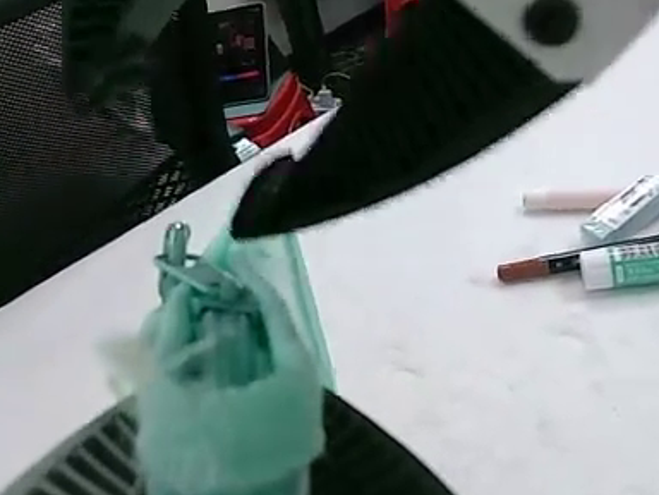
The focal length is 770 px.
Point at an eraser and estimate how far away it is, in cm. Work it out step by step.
Location: (640, 203)
Opposite edges: (624, 189), (647, 223)
Size in pixels = √((647 − 624)² + (223 − 189)²) = 41 px
Real size ≈ 2.1 cm
Depth = focal length × real size ÷ size in pixels = 770 × 2.1 ÷ 41 = 39.4 cm
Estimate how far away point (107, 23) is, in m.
0.14
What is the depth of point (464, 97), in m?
0.11
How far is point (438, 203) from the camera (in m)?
0.49
